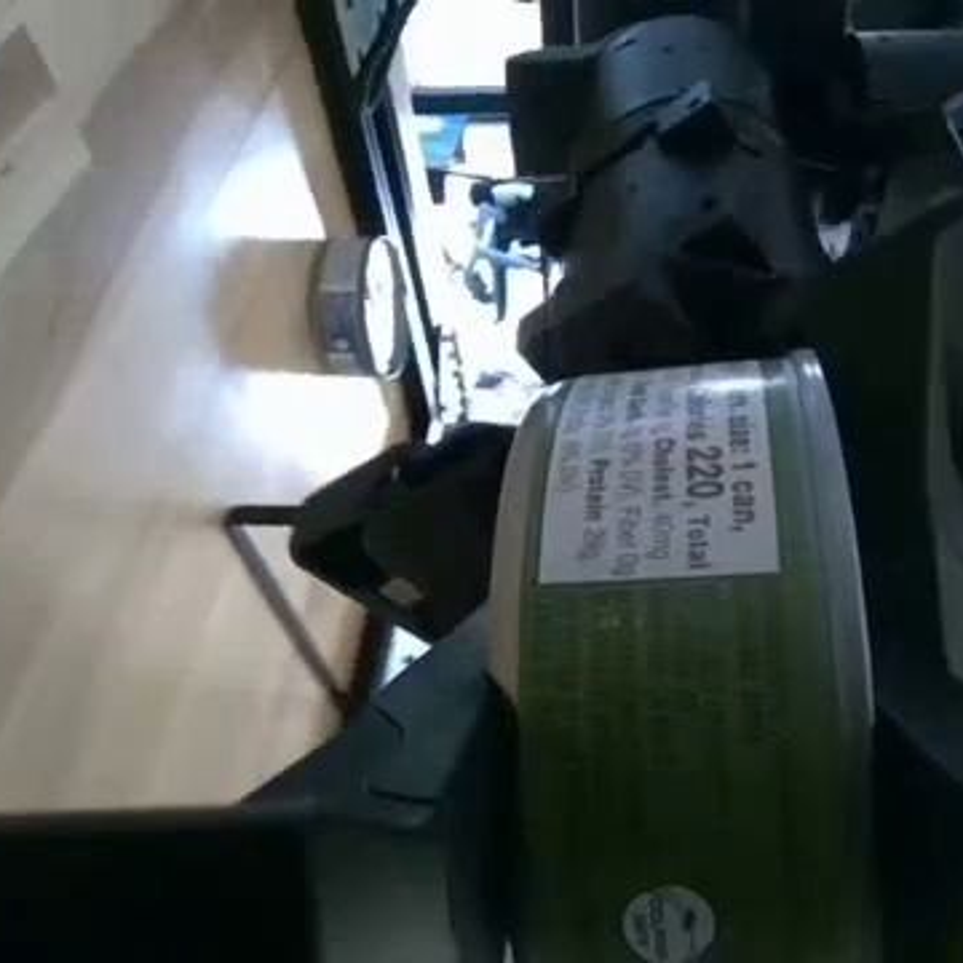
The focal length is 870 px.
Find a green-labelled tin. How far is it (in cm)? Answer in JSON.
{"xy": [683, 654], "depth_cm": 7.6}
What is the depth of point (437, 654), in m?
0.087
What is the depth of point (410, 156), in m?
0.590
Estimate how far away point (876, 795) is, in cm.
7.3
